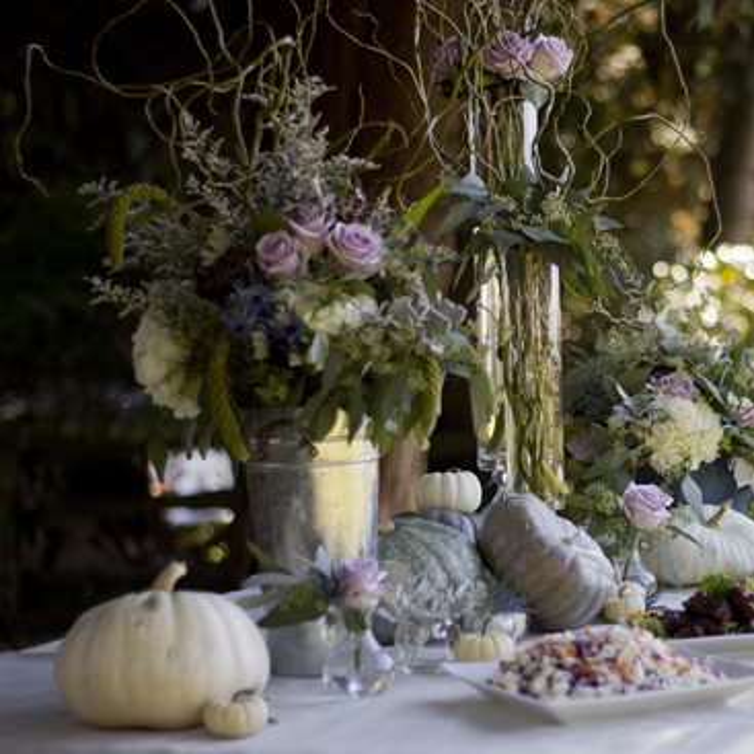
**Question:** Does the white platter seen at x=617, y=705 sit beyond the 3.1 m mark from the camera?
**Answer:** No.

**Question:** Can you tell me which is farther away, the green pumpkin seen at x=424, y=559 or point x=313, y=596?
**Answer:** The green pumpkin seen at x=424, y=559.

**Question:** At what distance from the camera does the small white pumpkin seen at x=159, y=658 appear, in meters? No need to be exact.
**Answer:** Approx. 1.4 m.

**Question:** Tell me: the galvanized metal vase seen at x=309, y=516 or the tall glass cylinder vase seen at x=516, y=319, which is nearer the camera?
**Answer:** The galvanized metal vase.

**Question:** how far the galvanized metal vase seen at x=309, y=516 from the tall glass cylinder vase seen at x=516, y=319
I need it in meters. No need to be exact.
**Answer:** Approx. 0.5 m.

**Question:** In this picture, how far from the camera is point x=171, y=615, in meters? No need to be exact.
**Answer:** Approx. 1.4 m.

